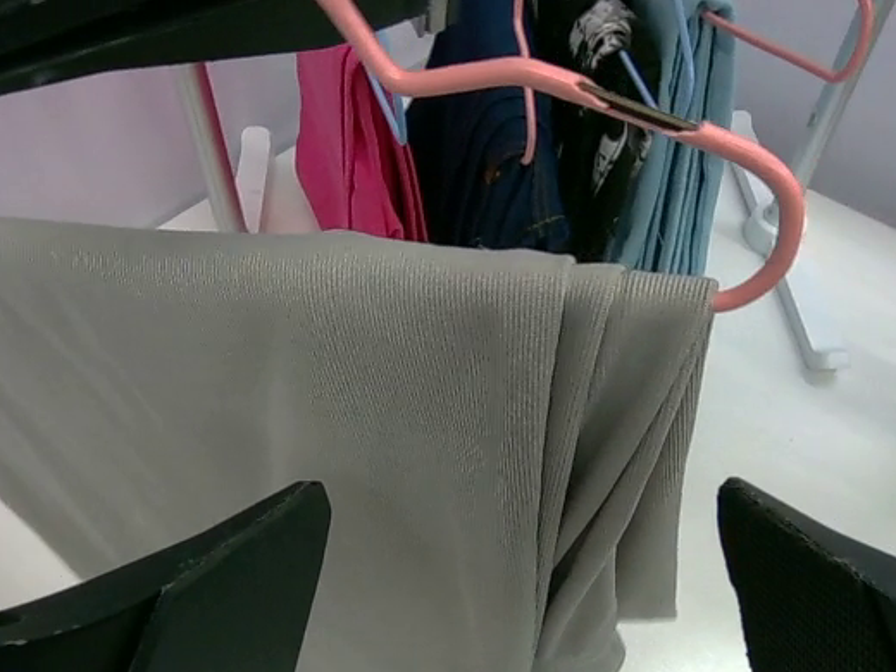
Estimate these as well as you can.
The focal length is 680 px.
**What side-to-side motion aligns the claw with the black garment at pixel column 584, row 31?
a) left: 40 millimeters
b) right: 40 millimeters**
b)

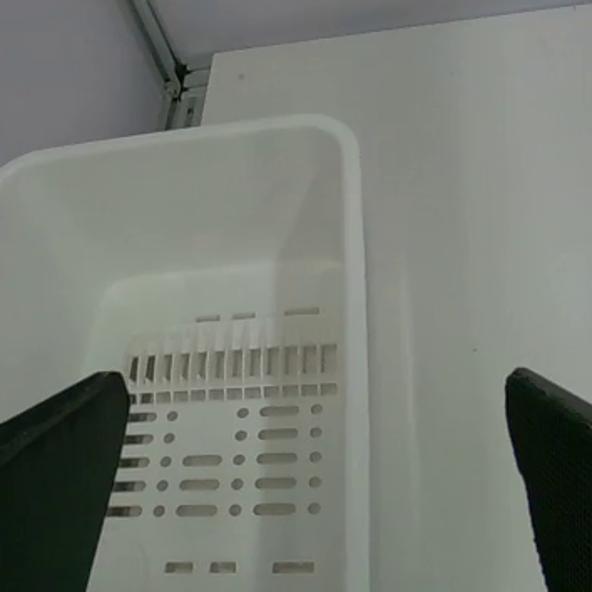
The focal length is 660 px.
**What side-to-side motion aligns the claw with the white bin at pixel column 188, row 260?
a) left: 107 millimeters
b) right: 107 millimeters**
a)

